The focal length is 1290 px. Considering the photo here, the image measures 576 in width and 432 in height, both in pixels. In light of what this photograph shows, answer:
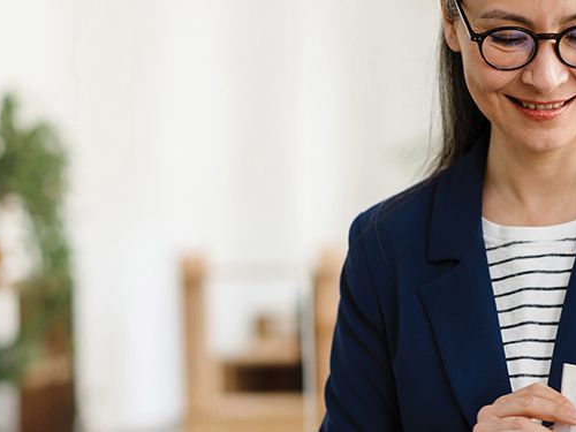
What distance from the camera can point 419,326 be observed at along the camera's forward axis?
1112 mm

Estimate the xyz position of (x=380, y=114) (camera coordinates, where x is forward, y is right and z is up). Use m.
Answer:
(4.34, 0.31, 0.34)

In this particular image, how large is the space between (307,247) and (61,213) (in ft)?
2.92

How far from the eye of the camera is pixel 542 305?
3.52 feet

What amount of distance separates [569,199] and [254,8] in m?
3.77

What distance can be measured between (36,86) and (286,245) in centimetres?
111

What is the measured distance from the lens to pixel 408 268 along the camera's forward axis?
1.14m

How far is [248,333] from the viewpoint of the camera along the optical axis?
4.79 metres

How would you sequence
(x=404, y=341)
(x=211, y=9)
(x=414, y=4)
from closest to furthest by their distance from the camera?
(x=404, y=341), (x=414, y=4), (x=211, y=9)

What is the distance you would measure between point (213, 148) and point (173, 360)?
3.86 feet

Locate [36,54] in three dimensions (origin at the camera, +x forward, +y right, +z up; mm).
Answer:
(4923, -945, 607)

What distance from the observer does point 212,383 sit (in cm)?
463

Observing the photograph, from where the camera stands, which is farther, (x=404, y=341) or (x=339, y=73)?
(x=339, y=73)

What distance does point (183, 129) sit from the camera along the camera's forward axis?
516 centimetres

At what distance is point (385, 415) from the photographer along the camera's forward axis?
118cm

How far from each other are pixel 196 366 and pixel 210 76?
3.74 feet

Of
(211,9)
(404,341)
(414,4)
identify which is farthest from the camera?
(211,9)

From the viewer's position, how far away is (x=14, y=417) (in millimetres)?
4758

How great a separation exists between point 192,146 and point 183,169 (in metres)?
0.10

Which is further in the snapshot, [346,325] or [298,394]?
[298,394]

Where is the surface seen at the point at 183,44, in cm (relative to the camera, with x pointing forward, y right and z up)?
(524, -42, 69)

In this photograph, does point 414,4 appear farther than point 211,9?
No

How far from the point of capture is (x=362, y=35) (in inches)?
172
